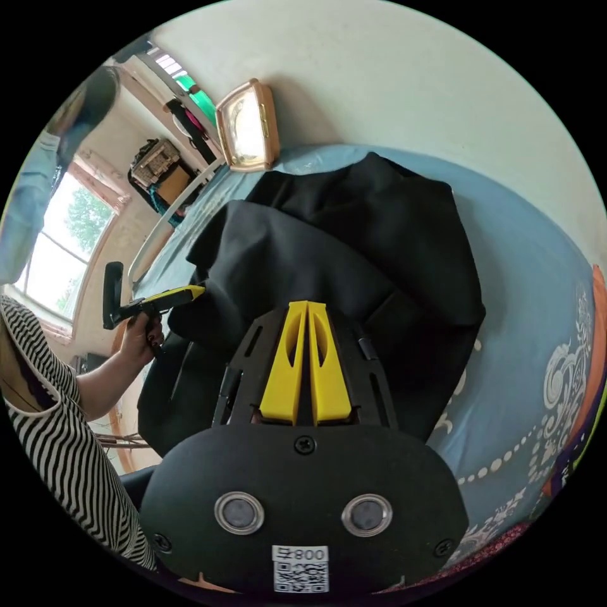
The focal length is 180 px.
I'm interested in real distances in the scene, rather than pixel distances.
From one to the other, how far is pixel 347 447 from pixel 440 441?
0.229 m

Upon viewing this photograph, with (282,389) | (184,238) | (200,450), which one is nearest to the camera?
(200,450)

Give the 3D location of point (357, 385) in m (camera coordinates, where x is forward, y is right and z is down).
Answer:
(0.068, 0.021, 0.032)

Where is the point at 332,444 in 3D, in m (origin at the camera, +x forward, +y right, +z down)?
(0.045, 0.008, 0.041)

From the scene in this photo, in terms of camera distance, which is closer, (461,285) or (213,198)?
(461,285)

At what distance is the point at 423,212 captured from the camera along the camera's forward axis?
19.6 centimetres

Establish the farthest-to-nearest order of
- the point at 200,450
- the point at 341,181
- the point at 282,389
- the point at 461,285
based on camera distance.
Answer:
the point at 341,181, the point at 461,285, the point at 282,389, the point at 200,450

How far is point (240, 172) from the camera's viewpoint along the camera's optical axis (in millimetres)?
656

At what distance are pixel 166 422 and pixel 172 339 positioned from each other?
0.220m

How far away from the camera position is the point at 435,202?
193 millimetres

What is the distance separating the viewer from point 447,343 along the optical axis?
17.5 centimetres

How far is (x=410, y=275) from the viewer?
200 millimetres

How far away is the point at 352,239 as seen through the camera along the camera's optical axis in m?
0.237

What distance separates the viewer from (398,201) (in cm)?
21.2

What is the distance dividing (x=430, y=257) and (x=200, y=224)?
0.779 m

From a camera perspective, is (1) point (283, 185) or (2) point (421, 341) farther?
(1) point (283, 185)

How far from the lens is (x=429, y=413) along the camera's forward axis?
0.164m

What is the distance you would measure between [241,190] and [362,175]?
506 mm

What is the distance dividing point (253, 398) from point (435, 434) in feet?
0.793

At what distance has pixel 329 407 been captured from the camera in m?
0.061

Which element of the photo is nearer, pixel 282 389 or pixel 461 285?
pixel 282 389

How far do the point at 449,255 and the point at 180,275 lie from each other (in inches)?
28.23

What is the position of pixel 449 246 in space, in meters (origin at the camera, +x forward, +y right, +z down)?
(0.177, 0.187, -0.081)
